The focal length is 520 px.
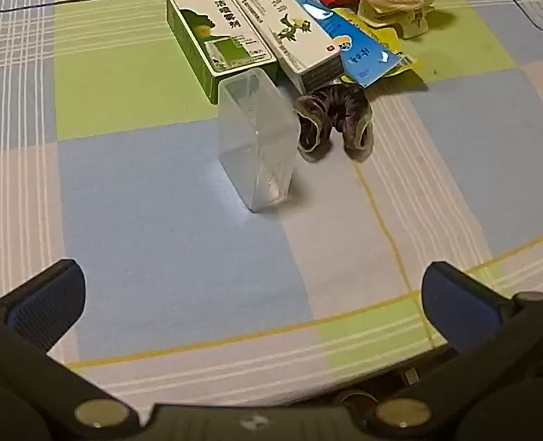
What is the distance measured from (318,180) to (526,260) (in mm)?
177

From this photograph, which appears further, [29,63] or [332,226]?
[29,63]

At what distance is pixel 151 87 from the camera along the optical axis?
406mm

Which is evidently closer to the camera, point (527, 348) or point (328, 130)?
point (527, 348)

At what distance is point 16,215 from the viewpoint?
1.102 feet

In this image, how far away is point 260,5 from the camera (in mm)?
408

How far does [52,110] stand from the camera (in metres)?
0.383

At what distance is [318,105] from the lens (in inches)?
14.62

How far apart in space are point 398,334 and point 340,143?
0.156 meters

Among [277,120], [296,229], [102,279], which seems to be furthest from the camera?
[296,229]

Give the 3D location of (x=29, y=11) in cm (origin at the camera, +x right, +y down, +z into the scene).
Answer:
(-23.6, -19.7, 43.0)

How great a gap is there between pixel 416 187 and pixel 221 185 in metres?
0.150

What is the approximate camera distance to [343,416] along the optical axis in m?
0.065

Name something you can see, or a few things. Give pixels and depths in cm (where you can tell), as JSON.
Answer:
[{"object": "dark scrunchie", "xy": [331, 121], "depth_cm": 37.3}, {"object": "green medicine box", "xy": [213, 36], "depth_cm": 40.0}, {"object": "clear plastic case", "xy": [258, 140]}, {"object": "white medicine box", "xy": [290, 33], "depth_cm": 38.0}, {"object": "checked cloth", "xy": [128, 187], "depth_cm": 35.9}, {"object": "blue tube", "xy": [345, 40]}]

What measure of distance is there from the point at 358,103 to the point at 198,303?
0.185m

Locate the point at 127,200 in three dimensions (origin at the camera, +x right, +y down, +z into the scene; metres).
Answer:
(-0.101, -0.013, 0.354)

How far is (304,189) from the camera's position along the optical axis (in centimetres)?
37.6

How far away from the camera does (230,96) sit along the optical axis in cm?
30.3
